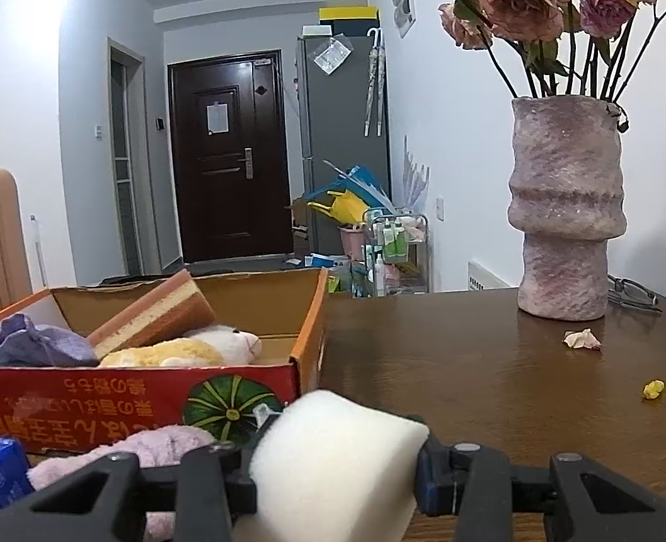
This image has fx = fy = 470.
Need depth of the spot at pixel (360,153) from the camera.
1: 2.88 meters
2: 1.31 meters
1
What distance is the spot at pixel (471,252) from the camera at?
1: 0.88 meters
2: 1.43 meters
2
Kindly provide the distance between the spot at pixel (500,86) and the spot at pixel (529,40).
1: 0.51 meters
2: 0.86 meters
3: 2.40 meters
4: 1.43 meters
2
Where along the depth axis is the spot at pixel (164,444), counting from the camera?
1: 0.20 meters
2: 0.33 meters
1
